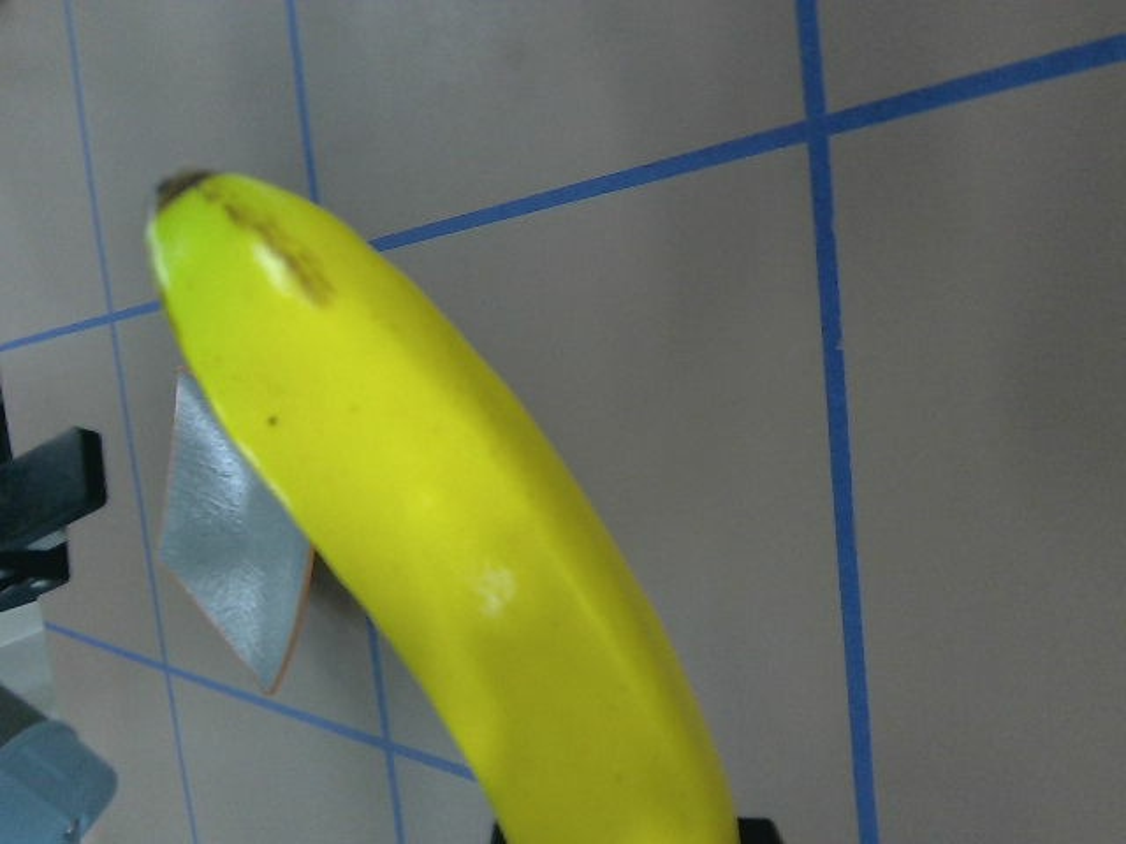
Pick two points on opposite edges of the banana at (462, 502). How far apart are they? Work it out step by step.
Real size ≈ 3.7 cm
Edge pixels: (344, 585), (549, 443)
Size in pixels = √((549 - 344)² + (585 - 443)²) = 249 px
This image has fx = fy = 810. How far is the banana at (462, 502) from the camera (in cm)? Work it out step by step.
Distance from the camera = focal length · real size / size in pixels = 810 · 3.7 / 249 = 12.0 cm
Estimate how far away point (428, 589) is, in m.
0.12
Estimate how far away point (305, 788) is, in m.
0.78
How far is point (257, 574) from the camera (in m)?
0.66
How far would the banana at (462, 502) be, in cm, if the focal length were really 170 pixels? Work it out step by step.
Distance from the camera = focal length · real size / size in pixels = 170 · 3.7 / 249 = 2.5 cm
